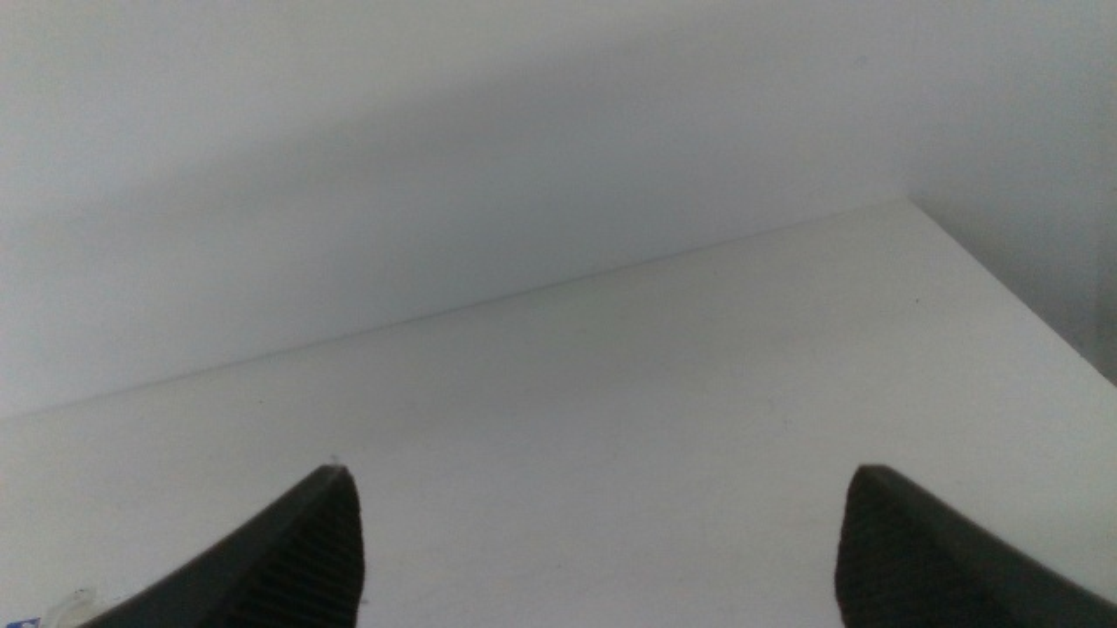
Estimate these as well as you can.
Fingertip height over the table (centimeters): 17.4
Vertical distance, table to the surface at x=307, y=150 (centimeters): 16.1
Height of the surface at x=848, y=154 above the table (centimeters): 4.8
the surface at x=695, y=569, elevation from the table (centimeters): 0.0
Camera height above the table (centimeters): 25.4
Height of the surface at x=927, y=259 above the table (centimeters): 0.0
